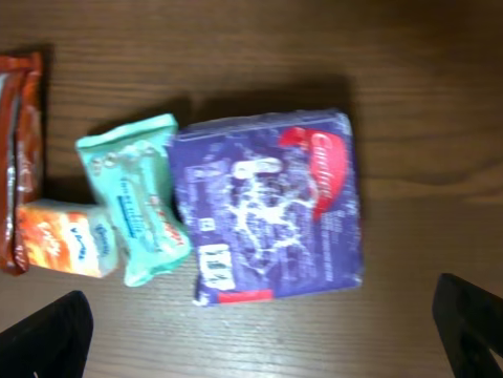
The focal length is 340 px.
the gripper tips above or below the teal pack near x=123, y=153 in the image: Below.
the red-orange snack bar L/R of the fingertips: Left.
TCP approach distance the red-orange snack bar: 17 cm.
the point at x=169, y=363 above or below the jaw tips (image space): Below.
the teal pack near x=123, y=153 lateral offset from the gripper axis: Left by 9 cm.
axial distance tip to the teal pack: 16 cm.
